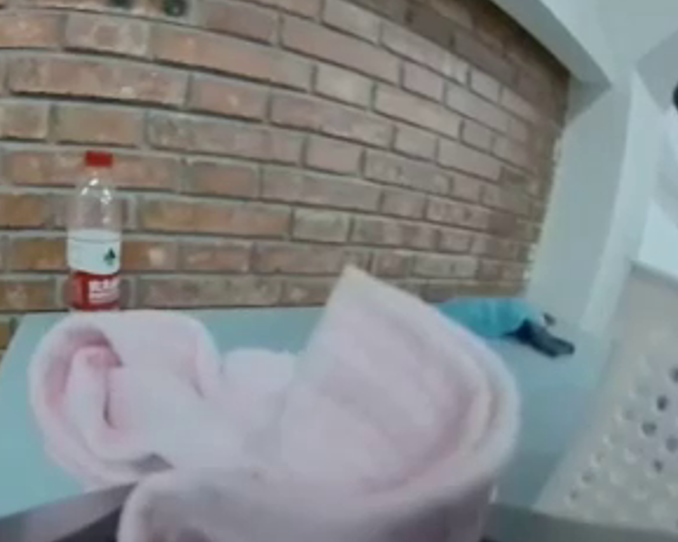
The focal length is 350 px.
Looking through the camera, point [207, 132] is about 464 mm away.
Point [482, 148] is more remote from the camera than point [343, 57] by 249 mm.
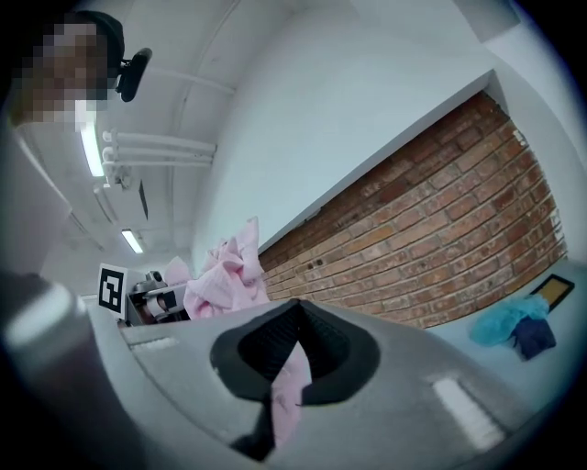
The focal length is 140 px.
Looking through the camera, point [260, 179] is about 794 mm away.
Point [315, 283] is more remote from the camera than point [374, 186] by 246 mm.
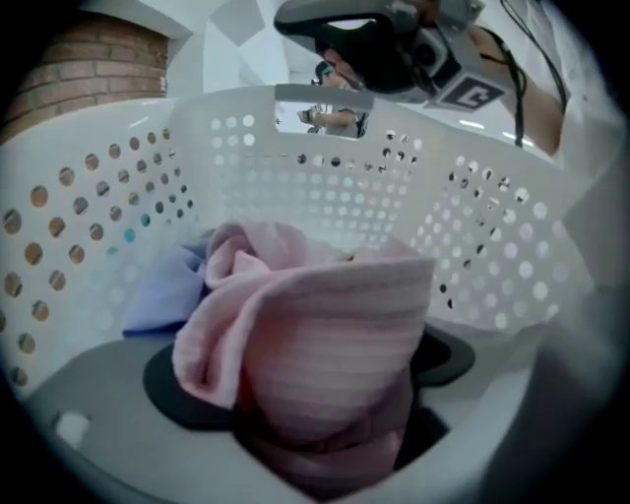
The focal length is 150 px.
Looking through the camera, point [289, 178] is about 131 mm away.
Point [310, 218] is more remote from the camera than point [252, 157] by 41 mm.
